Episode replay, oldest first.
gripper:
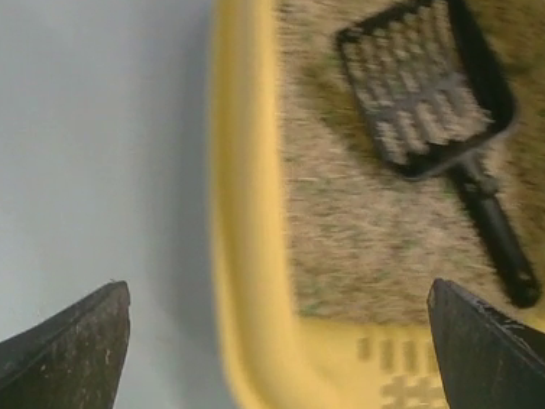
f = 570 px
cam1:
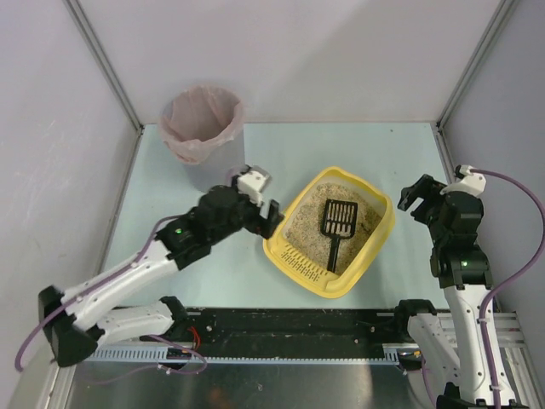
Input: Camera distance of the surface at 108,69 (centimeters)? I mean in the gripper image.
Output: 44.2 cm
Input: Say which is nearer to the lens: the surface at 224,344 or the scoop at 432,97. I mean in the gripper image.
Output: the surface at 224,344
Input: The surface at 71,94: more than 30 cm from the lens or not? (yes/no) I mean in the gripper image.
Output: yes
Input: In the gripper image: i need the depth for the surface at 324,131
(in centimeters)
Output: 40.1 cm
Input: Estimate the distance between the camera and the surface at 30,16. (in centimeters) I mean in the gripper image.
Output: 45.6 cm
